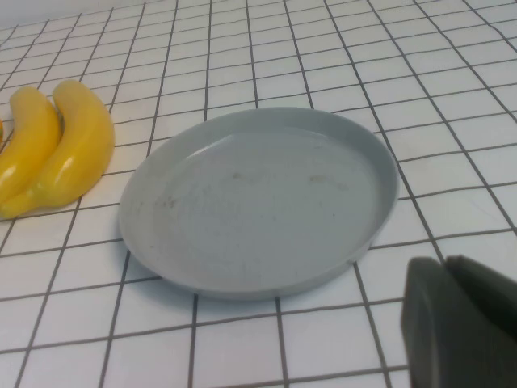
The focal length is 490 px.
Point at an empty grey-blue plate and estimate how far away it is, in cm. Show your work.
Position in the image: (258, 198)
Edge pixels: (120, 203), (394, 203)
Apparent span = 394 - 120 = 274 px
Real span: about 19.0 cm
Depth = focal length * real span / apparent span = 490 * 19.0 / 274 = 34.0 cm
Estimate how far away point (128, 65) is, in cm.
58.0
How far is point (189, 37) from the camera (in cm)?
61.1
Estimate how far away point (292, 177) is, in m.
0.37
